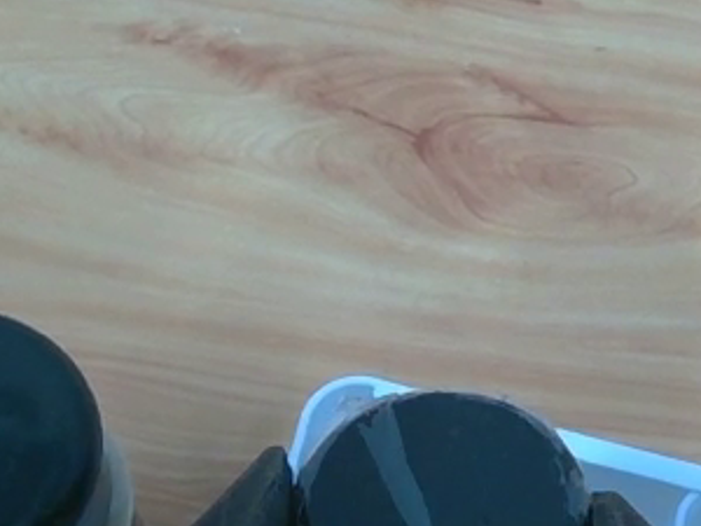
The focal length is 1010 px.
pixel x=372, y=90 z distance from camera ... 29.7 centimetres.
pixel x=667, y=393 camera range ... 25.4 centimetres.
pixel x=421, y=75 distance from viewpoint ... 30.0 centimetres.
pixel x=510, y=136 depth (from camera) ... 29.2 centimetres.
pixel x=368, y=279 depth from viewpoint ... 26.7 centimetres.
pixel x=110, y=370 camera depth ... 25.1 centimetres.
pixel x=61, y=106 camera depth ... 28.8 centimetres.
